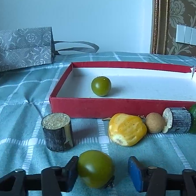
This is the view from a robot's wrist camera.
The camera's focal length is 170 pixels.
Which sits in front relative to the camera, the red box at pixel 128,105 or the yellow fruit at pixel 127,129?
Answer: the yellow fruit
narrower than 1 inch, the yellow fruit at pixel 127,129? Reply YES or NO.
Answer: NO
Work out how far the small brown fruit at pixel 154,122 is from the camera's viewpoint. Roughly is fine.
Answer: 8 inches
